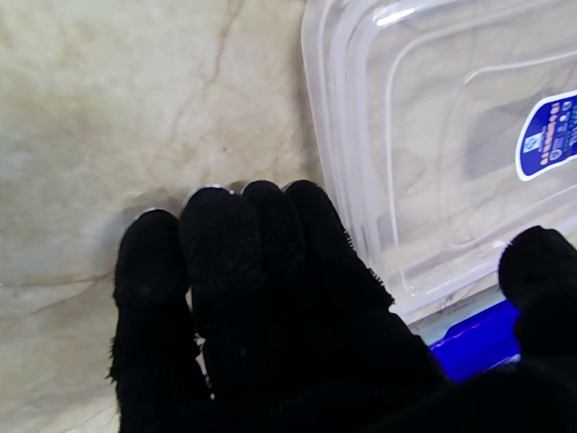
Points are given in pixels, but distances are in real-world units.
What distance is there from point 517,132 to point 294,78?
0.364 feet

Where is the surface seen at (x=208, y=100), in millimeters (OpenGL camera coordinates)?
(-23, 33, -97)

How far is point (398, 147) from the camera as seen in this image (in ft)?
0.414

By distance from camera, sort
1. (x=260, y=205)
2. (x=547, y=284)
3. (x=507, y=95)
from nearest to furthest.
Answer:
(x=547, y=284) → (x=260, y=205) → (x=507, y=95)

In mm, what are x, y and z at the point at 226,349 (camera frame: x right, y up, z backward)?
(-15, -32, -80)

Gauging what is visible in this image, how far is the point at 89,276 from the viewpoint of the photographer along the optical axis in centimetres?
11.9

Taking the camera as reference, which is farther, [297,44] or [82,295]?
[82,295]

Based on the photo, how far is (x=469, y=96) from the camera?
0.122 meters

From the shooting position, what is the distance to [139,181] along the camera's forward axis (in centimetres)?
10.5

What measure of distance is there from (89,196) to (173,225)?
25 millimetres

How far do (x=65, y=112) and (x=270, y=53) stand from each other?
2.17 inches

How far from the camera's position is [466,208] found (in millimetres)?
161

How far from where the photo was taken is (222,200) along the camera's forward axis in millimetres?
94

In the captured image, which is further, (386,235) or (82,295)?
(386,235)

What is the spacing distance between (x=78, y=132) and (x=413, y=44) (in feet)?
0.336

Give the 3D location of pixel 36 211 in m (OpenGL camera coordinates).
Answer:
(-0.071, 0.001, -0.101)

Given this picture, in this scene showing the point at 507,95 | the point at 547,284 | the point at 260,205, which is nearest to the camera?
the point at 547,284

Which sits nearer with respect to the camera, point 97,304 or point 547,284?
point 547,284

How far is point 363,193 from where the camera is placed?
0.134 metres

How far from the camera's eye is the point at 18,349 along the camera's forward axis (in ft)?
0.419

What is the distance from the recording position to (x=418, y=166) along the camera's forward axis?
0.135 metres
